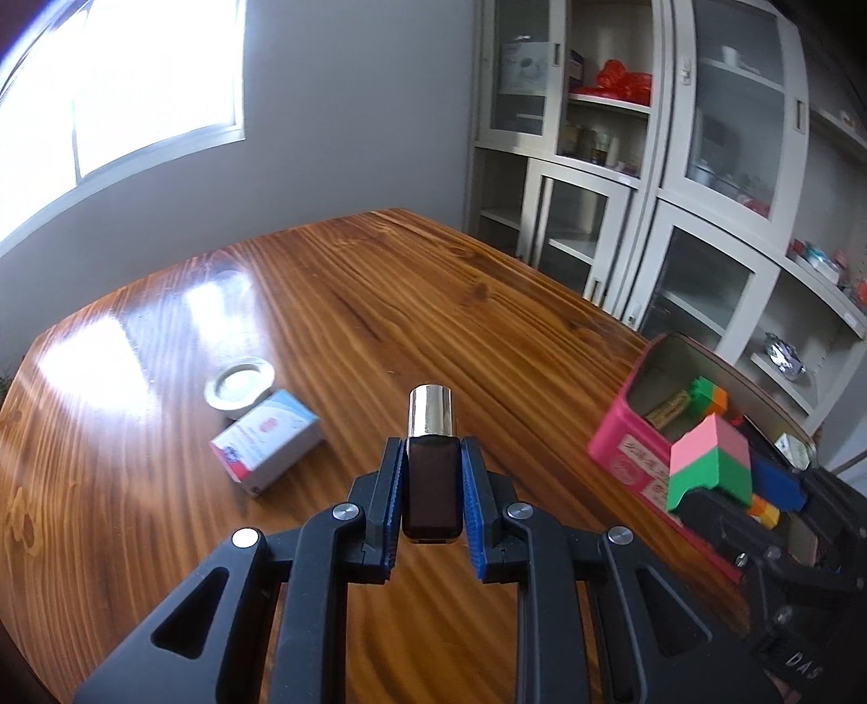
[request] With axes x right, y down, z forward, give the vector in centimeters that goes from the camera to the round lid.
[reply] [-16.2, 1.9, 25.5]
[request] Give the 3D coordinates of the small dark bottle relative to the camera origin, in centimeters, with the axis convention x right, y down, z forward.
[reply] [0.2, 4.2, 10.4]
